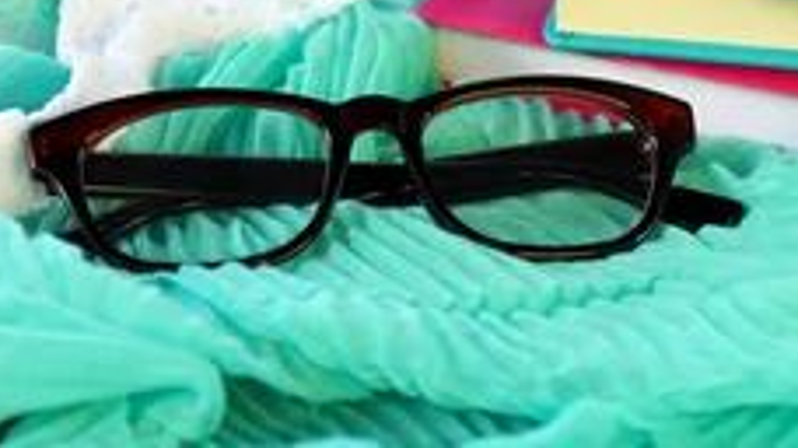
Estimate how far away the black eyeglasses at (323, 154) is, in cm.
99.7
